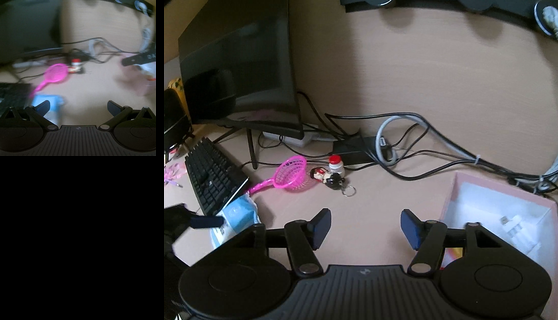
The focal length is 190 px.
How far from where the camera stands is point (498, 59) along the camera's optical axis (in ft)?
0.634

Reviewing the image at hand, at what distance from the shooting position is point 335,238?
0.235 meters

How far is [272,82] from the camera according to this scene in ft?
0.821

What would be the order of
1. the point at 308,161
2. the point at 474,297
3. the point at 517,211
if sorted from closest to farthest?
the point at 474,297 → the point at 517,211 → the point at 308,161

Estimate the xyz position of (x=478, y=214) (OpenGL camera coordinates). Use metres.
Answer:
(0.172, -0.076, -0.232)

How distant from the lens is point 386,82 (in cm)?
31.0

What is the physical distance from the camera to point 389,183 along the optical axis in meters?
0.305

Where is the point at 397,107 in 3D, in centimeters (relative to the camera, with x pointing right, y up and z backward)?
(6.4, 9.3, -32.3)

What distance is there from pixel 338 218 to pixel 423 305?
0.231 metres

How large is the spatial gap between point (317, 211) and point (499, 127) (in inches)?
12.36

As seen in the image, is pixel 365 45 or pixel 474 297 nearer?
pixel 474 297

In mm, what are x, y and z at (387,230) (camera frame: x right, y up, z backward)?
(35, -92, -239)

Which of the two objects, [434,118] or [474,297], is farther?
[434,118]

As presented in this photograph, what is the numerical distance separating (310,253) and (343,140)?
31.1 cm

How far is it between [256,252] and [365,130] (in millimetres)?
332

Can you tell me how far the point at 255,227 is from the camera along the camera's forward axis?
80 millimetres

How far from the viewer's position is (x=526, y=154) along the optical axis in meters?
0.231

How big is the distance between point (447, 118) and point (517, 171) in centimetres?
16.2

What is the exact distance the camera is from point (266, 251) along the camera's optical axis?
0.064 m

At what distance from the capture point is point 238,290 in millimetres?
40

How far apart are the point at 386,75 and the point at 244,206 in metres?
0.312

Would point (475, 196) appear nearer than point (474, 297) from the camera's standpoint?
No

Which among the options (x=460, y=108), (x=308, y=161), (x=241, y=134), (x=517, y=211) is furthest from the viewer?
(x=241, y=134)
